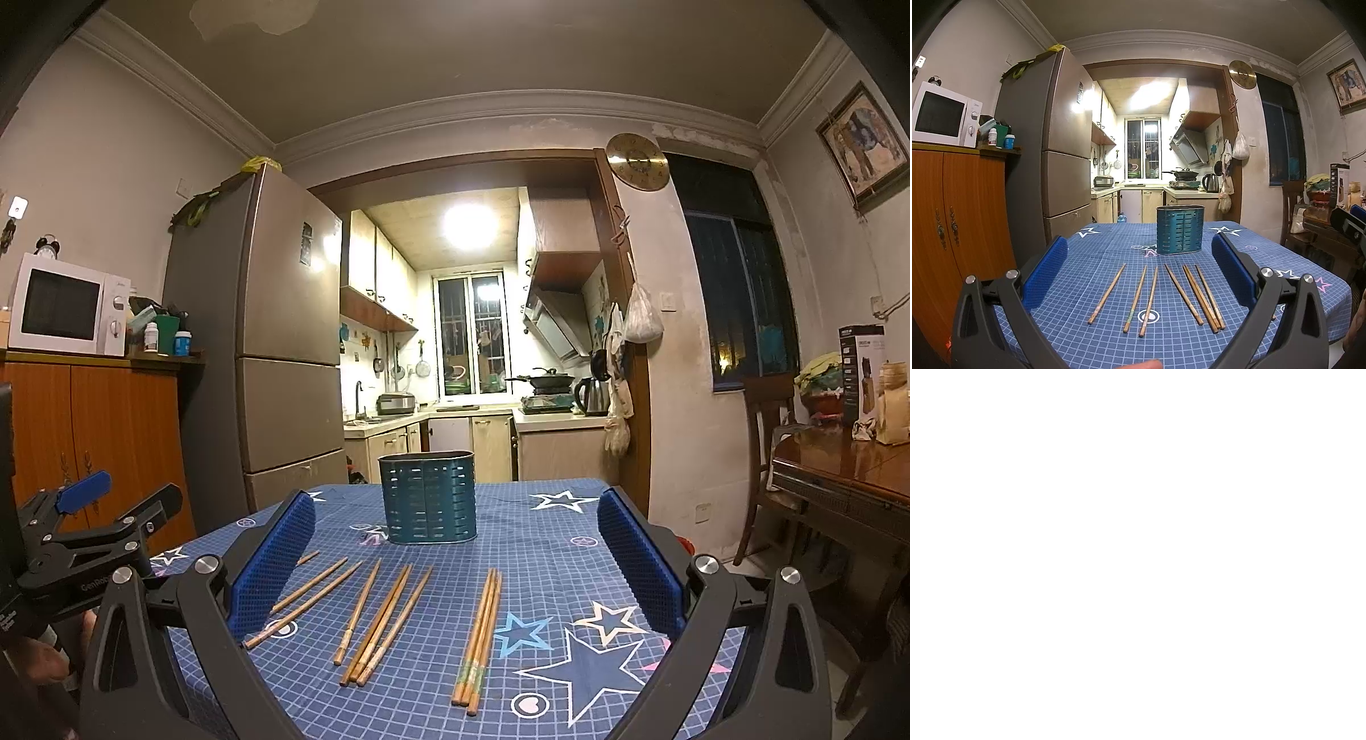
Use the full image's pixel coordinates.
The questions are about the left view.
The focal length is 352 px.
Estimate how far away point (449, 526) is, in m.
0.521
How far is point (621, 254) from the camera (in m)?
1.368
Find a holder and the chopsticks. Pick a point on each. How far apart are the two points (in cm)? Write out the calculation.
Holder: pixel (429, 498), depth ≈ 52.2 cm
Chopsticks: pixel (387, 616), depth ≈ 31.1 cm
Offset across the image ≈ 7.7 cm
Depth offset = 52.2 - 31.1 = 21.1 cm
Total distance = sqrt(offset across the image^2 + depth offset^2) = sqrt(7.7^2 + 21.1^2) = 22.5 cm
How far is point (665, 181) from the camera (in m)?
1.320
